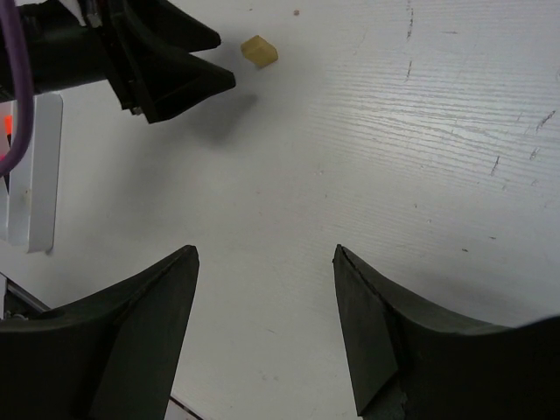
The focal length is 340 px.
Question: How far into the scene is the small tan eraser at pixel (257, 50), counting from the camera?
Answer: ~32.4 centimetres

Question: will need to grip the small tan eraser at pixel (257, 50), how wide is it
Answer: ~3.2 centimetres

